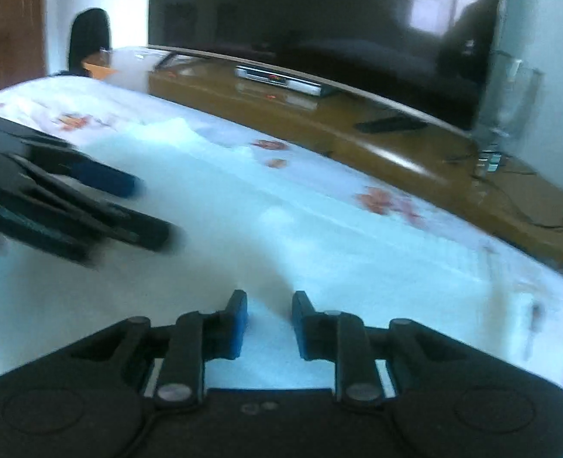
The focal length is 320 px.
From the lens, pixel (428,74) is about fifty-eight centimetres away.
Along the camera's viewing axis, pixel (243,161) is twenty-nine centimetres out.
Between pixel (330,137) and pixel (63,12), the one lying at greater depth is pixel (63,12).
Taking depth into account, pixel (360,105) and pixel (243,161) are sixty centimetres apart.
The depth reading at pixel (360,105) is seventy-seven centimetres.
